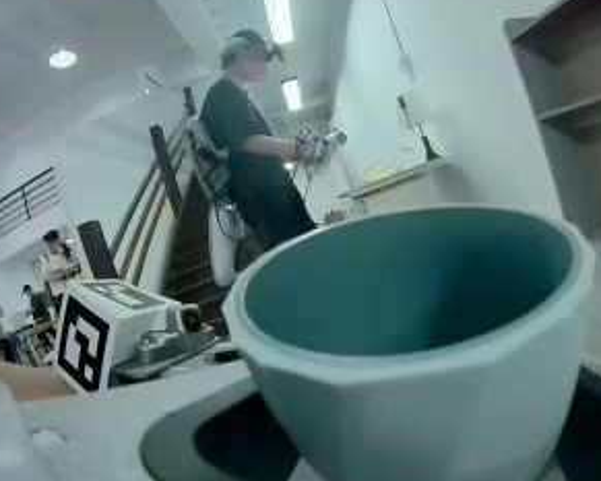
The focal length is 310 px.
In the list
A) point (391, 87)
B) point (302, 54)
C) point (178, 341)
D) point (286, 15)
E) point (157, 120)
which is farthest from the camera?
point (157, 120)

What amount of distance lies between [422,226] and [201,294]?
347.2 centimetres

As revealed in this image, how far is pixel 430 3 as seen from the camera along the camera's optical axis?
1.048 m

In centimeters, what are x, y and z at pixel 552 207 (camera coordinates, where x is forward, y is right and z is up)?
(79.2, 81.2, 9.5)

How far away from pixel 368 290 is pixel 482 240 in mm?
40

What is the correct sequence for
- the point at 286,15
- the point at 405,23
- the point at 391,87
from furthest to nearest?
the point at 286,15
the point at 391,87
the point at 405,23

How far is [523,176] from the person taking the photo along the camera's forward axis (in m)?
0.891

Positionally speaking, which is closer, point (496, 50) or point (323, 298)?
point (323, 298)

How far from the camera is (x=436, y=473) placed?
0.050 meters

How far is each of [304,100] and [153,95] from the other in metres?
2.605

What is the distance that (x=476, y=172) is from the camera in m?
1.222

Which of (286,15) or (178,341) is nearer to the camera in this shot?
(178,341)

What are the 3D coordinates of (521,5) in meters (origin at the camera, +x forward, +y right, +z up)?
(0.576, 0.564, 0.680)

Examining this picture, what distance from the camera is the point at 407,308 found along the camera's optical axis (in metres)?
0.101

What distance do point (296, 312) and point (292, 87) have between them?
14.471 ft

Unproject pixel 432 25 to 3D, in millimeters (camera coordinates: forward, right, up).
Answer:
(1107, 514, 963)

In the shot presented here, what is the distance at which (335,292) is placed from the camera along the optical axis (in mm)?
100

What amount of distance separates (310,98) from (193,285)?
288.6 centimetres

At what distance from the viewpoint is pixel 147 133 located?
15.124ft

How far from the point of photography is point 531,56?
536 millimetres

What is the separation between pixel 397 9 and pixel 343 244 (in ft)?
6.048

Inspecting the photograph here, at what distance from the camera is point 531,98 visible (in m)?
0.550

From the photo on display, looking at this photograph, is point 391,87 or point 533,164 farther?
point 391,87
